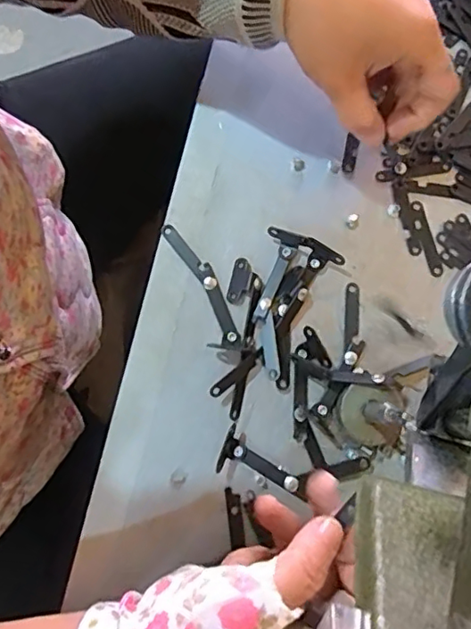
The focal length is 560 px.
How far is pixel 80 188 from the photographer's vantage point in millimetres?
628

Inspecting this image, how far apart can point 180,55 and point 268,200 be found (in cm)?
26.9

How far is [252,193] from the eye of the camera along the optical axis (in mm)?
371

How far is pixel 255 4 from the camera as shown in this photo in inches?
11.28

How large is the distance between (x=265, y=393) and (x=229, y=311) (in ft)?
0.18

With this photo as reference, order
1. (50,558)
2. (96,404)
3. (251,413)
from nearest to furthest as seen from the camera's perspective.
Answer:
(251,413)
(50,558)
(96,404)

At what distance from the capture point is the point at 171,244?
0.36 meters

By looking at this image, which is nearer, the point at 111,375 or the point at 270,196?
the point at 270,196

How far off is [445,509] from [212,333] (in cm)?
20.0

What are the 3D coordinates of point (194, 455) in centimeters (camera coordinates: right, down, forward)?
(-2.5, 8.5, 34.5)

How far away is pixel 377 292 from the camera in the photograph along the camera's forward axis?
364mm

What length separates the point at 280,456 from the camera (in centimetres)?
34.6

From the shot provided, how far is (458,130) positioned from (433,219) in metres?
0.07

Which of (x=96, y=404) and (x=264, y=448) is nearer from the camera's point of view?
(x=264, y=448)

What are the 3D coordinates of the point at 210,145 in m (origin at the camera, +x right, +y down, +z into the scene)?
(-0.017, -0.114, 0.375)

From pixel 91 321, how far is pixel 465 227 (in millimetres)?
312

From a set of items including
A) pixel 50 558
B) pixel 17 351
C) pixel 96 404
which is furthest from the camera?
pixel 96 404

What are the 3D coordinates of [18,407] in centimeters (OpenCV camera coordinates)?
(-12.9, 5.5, 33.8)

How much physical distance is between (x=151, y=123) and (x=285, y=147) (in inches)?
10.72

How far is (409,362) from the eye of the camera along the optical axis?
13.69 inches

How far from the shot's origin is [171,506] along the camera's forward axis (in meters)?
0.34

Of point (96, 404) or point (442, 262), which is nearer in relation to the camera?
point (442, 262)

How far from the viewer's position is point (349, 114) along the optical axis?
0.31m
